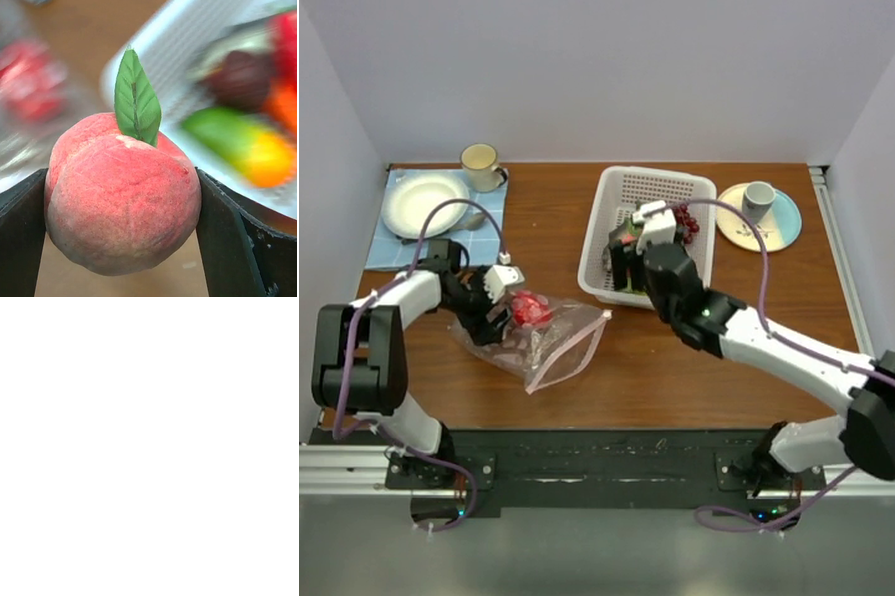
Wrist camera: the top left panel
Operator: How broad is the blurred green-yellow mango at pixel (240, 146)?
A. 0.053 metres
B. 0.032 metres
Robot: A. 0.053 metres
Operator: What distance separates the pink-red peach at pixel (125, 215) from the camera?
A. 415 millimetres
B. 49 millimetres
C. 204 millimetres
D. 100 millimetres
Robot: D. 100 millimetres
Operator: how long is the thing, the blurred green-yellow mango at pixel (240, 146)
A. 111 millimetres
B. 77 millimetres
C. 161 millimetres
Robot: A. 111 millimetres
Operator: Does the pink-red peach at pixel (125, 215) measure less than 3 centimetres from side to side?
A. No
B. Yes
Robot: A. No
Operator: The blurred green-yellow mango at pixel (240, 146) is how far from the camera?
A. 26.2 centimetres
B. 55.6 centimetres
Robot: A. 26.2 centimetres
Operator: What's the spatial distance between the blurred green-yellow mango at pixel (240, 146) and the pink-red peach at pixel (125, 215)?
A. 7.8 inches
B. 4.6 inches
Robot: A. 7.8 inches
